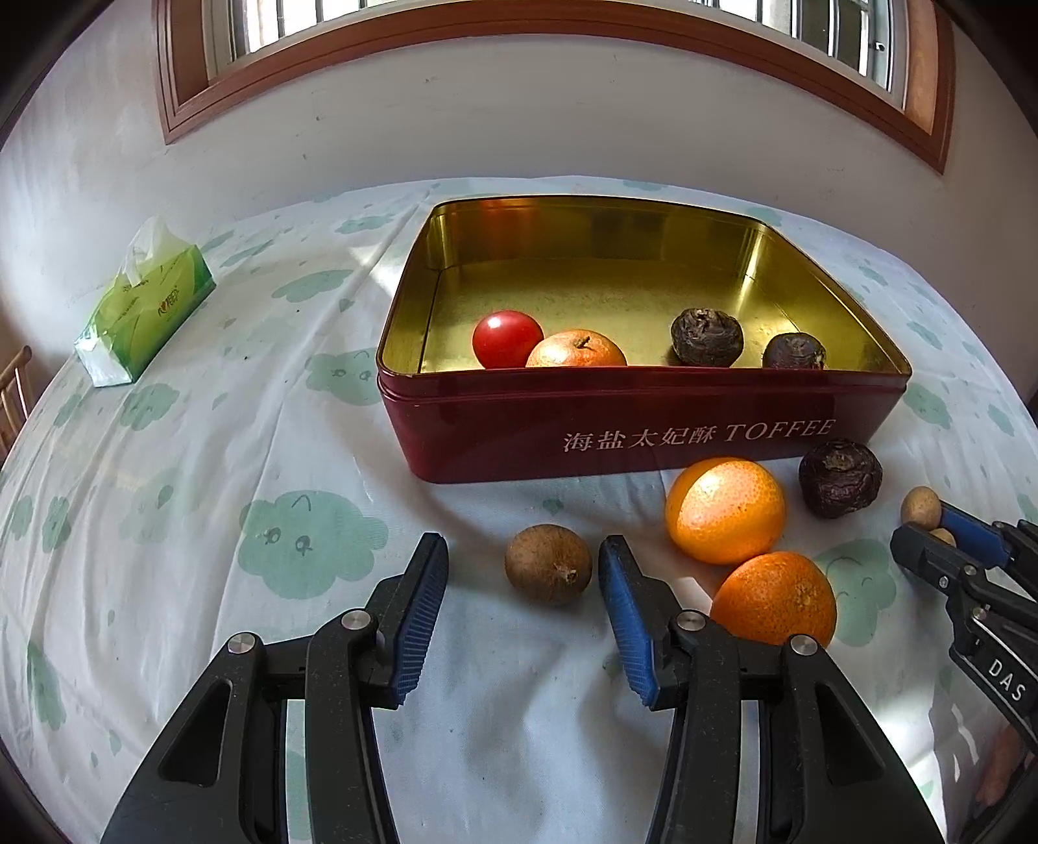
Can I get the width of the brown round fruit @ x=549, y=563?
=> Roughly 2.6 cm.
Compare the tomato with the red toffee tin: which one is closer to the camera?
=> It looks like the red toffee tin is nearer.
Which has the lower depth value, the apple or the brown round fruit @ x=549, y=563?
=> That would be the brown round fruit.
please estimate depth for the wrinkled dark fruit @ x=839, y=478
=> 11.9 cm.
Distance from the apple @ x=575, y=351 to the red toffee tin @ x=649, y=429?
=> I'd say 3.9 cm.
